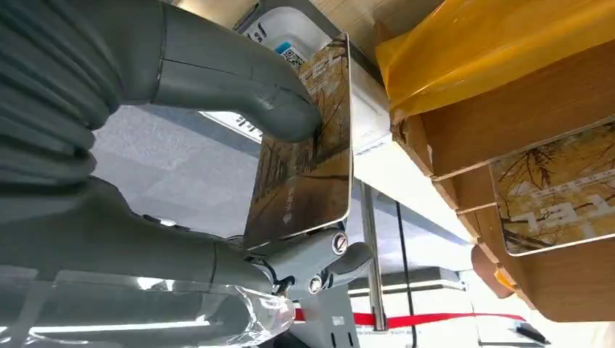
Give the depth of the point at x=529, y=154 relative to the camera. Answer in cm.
12.1

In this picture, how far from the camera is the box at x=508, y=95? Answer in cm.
13.1

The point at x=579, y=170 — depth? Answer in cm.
10.1

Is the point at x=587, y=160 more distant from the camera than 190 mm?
No.

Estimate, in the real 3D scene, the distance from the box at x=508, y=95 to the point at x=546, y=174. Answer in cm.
4.1

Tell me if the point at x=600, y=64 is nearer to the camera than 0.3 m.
Yes.

